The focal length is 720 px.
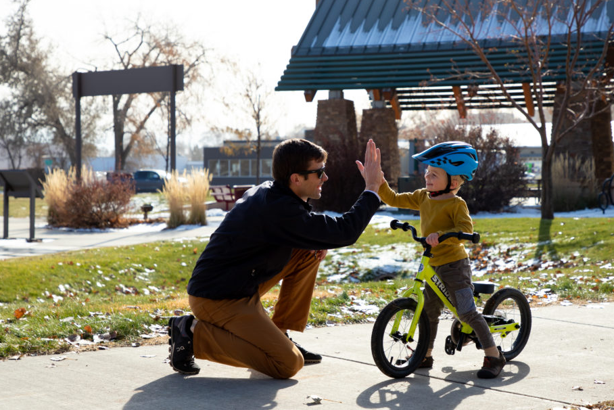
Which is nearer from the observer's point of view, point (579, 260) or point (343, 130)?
point (579, 260)

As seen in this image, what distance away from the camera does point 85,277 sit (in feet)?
33.1

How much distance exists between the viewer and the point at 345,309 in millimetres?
6889

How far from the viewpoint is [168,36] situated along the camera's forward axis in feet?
165

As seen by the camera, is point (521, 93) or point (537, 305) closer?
point (537, 305)

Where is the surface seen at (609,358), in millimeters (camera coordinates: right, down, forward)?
(2087, 1061, 4918)

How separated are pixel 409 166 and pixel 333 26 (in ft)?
68.0

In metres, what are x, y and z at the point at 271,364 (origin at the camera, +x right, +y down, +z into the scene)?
(-0.22, 0.97, 4.40)

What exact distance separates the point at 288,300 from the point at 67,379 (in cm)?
146

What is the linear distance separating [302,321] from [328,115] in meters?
18.0

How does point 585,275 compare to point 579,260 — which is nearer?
point 585,275

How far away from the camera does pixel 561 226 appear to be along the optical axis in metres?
13.8

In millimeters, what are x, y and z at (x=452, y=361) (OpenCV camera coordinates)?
(1017, 1097, 5017)

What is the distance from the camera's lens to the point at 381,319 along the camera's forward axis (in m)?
4.38

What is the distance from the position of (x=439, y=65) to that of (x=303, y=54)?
4481 mm

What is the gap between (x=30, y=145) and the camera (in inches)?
2502

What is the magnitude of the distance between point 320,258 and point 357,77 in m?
17.3

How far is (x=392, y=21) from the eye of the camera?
75.3 feet

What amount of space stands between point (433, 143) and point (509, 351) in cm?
1553

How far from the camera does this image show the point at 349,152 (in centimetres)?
2034

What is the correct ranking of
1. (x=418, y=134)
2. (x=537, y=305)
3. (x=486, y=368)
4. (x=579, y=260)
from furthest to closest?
(x=418, y=134) → (x=579, y=260) → (x=537, y=305) → (x=486, y=368)

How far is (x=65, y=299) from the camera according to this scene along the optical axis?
903 cm

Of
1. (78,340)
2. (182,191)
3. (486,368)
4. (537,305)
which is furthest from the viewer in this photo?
(182,191)
